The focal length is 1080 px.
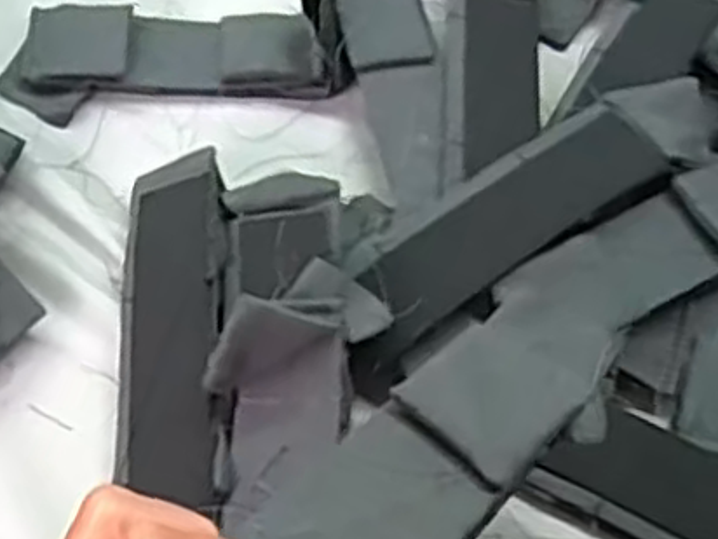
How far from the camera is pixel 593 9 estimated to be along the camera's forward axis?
0.585 m

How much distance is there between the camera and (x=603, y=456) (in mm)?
456

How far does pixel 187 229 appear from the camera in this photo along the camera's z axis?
0.467m

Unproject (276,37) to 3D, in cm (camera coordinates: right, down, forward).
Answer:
(-4.2, -11.9, 55.3)

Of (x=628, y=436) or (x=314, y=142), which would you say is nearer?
(x=628, y=436)

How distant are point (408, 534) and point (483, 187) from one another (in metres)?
0.216

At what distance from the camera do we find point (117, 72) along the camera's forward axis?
0.538 meters

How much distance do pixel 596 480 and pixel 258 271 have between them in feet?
0.546

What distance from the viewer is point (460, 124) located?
51.4 centimetres

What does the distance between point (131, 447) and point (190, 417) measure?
0.028m

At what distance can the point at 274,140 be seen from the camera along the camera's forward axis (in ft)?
1.755

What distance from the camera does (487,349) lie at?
13.98 inches

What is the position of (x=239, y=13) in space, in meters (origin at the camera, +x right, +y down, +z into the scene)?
(-0.062, -0.133, 0.562)

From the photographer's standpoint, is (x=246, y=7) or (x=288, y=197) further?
(x=246, y=7)

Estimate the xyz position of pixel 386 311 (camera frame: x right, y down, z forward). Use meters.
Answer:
(0.011, 0.017, 0.449)

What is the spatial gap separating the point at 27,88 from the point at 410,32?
19.3 centimetres

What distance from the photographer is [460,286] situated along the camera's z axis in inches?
17.87

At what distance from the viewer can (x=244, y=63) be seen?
0.536 metres

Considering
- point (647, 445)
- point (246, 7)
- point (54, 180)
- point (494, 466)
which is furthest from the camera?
point (246, 7)

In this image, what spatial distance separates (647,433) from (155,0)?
323mm

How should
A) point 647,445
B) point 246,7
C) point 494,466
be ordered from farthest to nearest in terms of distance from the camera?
point 246,7, point 647,445, point 494,466

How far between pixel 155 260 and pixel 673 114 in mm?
249

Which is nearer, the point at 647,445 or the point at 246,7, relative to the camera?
the point at 647,445
